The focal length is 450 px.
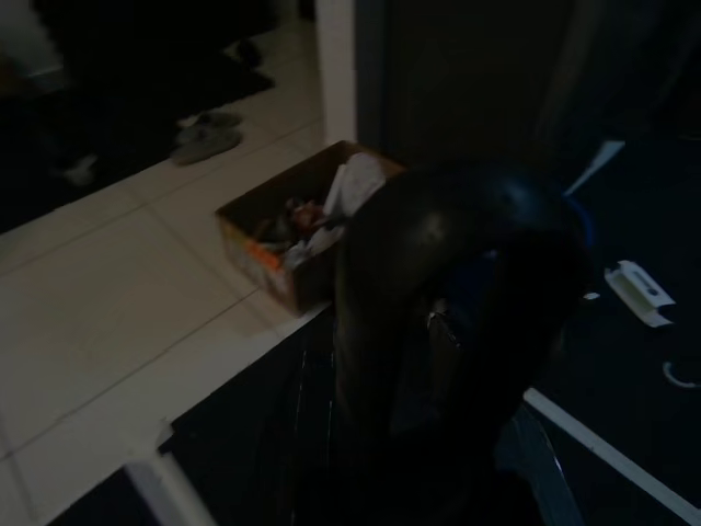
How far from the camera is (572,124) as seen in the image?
95.9cm

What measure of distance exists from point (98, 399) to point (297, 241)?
501 millimetres

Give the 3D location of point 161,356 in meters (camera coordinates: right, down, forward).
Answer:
(-0.393, 0.194, 0.905)

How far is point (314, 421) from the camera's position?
0.221ft

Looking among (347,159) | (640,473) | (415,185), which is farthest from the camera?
(347,159)

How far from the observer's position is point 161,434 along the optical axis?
78.8cm

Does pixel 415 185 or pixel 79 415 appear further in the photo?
pixel 79 415

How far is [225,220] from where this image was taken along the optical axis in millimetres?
940

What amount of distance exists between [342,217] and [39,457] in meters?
0.736

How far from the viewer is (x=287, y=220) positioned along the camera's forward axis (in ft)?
3.398

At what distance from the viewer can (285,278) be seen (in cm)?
87.8

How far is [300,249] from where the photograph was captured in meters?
0.922

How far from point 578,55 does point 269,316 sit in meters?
0.784

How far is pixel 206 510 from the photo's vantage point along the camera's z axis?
69.7cm

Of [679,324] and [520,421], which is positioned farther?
[679,324]

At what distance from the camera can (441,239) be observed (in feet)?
0.161

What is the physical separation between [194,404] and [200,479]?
0.144 m

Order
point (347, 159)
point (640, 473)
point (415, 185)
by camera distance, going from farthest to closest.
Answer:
1. point (347, 159)
2. point (640, 473)
3. point (415, 185)

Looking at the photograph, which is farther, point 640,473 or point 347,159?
point 347,159

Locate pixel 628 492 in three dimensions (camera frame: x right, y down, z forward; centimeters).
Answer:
(42.0, 35.6, 68.5)

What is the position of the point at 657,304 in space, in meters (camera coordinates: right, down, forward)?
(0.596, 0.085, 0.876)

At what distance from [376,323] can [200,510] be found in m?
0.788

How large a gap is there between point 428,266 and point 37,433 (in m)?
1.016
